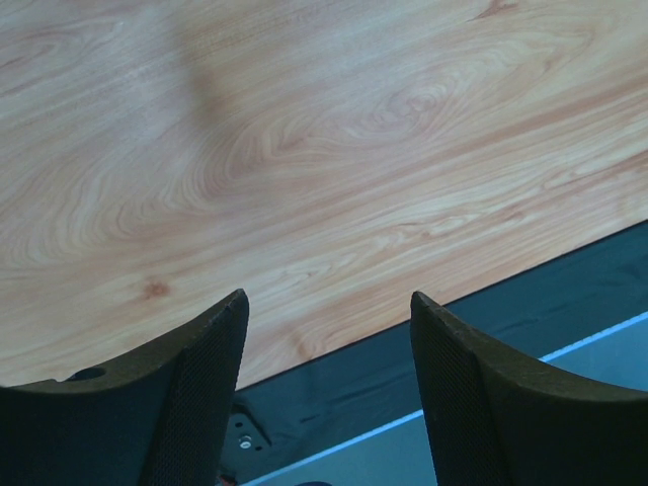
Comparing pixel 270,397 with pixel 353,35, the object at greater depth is pixel 270,397.
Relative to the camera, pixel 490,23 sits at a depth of 21.6 cm.
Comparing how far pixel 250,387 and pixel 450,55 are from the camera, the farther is pixel 250,387.
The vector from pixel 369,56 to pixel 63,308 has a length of 23.6 cm.
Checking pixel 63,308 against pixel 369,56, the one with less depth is pixel 369,56.
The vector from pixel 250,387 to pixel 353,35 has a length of 26.3 cm.
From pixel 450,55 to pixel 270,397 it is 28.2 cm.
